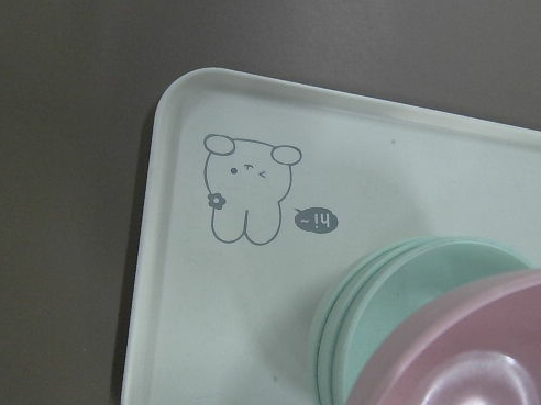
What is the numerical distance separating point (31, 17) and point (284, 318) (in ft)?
0.721

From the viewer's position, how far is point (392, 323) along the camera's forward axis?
0.273 meters

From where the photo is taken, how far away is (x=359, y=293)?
0.779 feet

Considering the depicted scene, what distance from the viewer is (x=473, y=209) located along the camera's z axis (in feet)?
1.134

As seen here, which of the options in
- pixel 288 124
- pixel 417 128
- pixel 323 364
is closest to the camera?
pixel 323 364

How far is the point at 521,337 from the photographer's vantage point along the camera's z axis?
19.6cm

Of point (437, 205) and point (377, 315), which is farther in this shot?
point (437, 205)

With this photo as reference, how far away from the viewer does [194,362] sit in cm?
29.4

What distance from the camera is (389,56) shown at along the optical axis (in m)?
0.335

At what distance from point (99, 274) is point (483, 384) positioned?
0.201 metres

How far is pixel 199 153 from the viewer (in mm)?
300

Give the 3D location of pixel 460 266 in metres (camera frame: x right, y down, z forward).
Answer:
(0.101, 0.034, 0.267)

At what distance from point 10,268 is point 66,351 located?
0.175ft

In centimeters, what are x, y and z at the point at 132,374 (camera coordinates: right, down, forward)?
(-7.5, 9.5, 28.2)

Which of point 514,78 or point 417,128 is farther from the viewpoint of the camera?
point 514,78

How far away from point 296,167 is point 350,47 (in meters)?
0.086

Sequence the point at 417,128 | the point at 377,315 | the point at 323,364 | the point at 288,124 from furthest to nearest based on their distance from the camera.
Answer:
the point at 417,128
the point at 288,124
the point at 377,315
the point at 323,364

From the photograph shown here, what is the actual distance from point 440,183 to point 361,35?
0.363ft

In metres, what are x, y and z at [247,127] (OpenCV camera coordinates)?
(-0.013, -0.045, 0.308)

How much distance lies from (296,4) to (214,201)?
0.133 m

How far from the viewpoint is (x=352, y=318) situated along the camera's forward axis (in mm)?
230

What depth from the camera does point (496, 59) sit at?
14.00 inches

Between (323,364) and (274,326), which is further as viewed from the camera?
(274,326)
